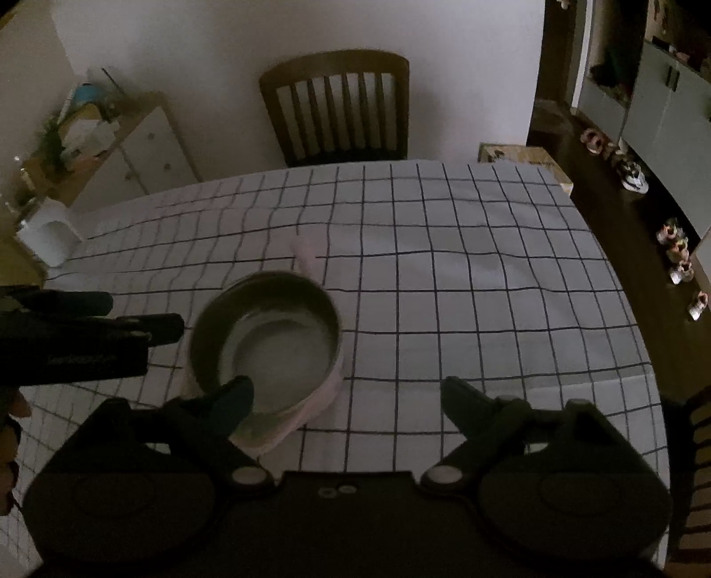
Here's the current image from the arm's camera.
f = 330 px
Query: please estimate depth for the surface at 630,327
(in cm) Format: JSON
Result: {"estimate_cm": 26.4}
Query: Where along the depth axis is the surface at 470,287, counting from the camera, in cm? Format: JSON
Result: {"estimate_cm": 32.0}
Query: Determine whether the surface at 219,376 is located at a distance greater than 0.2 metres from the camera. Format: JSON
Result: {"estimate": true}
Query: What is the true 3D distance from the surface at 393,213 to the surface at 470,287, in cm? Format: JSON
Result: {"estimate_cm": 13.7}
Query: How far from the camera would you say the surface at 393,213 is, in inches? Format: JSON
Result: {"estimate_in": 15.4}
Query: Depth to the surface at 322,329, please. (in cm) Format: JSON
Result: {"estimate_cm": 26.9}
